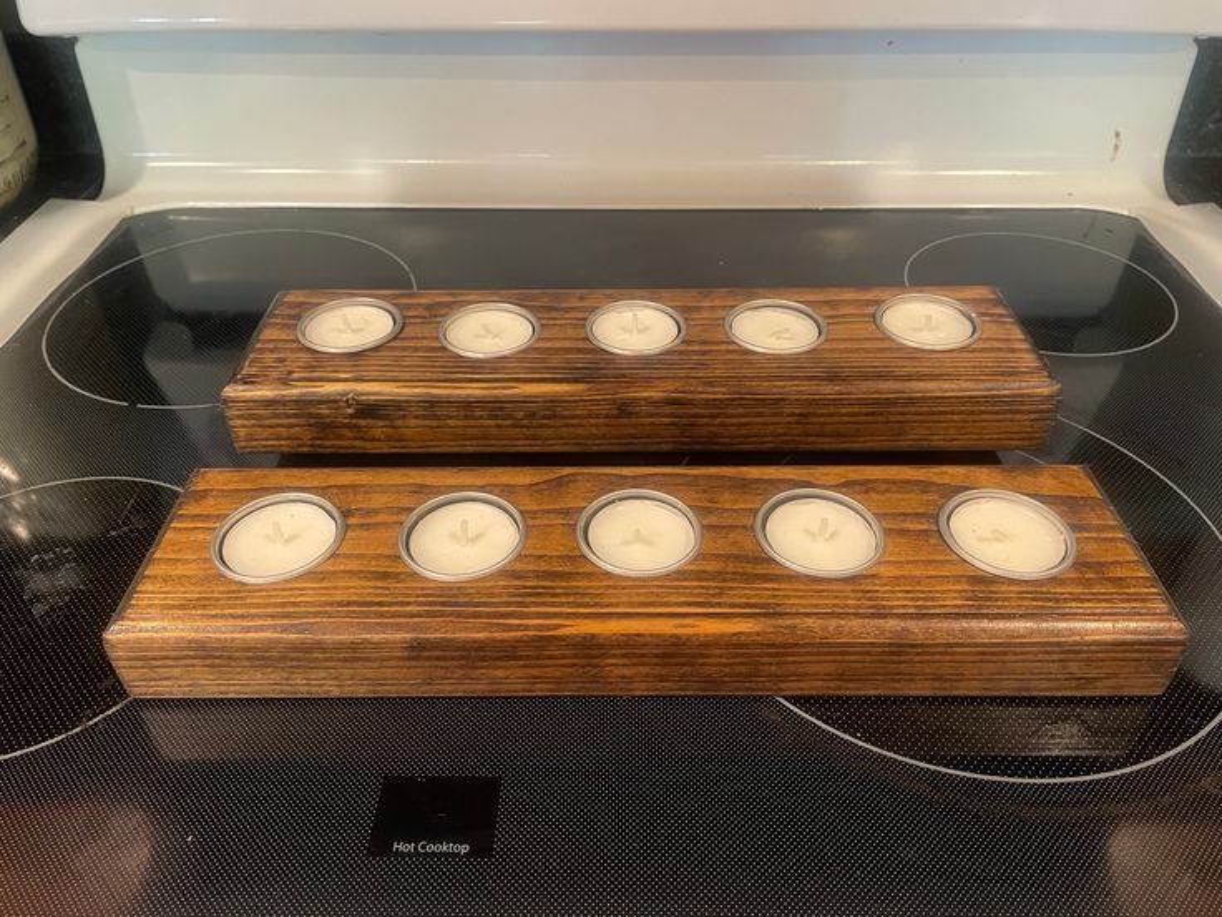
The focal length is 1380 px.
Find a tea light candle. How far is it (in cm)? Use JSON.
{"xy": [1006, 534], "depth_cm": 39.3}
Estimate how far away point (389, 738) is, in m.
0.374
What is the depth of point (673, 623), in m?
0.366
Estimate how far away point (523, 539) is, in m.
0.389
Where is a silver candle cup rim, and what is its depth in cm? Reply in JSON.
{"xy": [1013, 499], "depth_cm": 40.2}
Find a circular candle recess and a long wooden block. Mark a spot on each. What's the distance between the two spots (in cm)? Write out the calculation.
Circular candle recess: at (278, 539), depth ≈ 39.3 cm
Long wooden block: at (646, 617), depth ≈ 36.7 cm
Difference in the image plane ≈ 10.6 cm
Depth difference = 39.3 − 36.7 = 2.6 cm
Total distance = √(difference in the image plane² + depth difference²) = √(10.6² + 2.6²) = 10.9 cm
